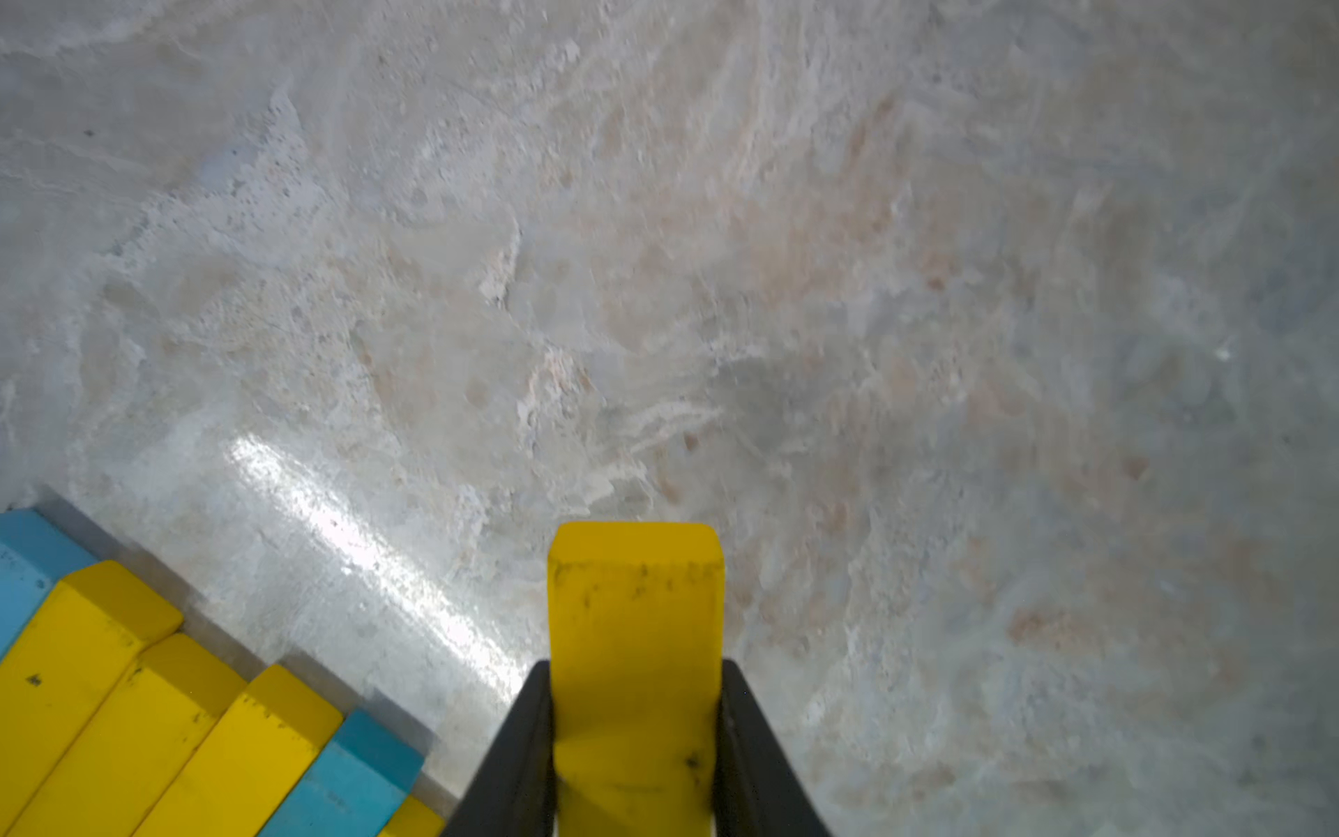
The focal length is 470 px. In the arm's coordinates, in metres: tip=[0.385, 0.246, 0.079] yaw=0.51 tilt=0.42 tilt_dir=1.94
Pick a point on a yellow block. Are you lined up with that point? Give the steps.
Yellow block: at (637, 593)
Where the gripper would land: (644, 687)
Gap right in the image ≈ -0.002 m
Gap up in the image ≈ 0.024 m
Image right, in the arm's axes = (cos(yaw), sin(yaw)) = (cos(0.51), sin(0.51)) = (0.873, 0.488)
Image up, in the arm's axes = (-sin(yaw), cos(yaw)) = (-0.488, 0.873)
Move = gap right × image right + gap up × image up = -0.002 × (0.873, 0.488) + 0.024 × (-0.488, 0.873) = (-0.013, 0.020) m
Target = tip + move = (0.385, 0.246) + (-0.013, 0.020) = (0.372, 0.266) m
Length of the move = √((-0.013)² + 0.020²) = 0.024 m
Lined up (within 0.02 m)? 0.024 ≥ 0.02, so no
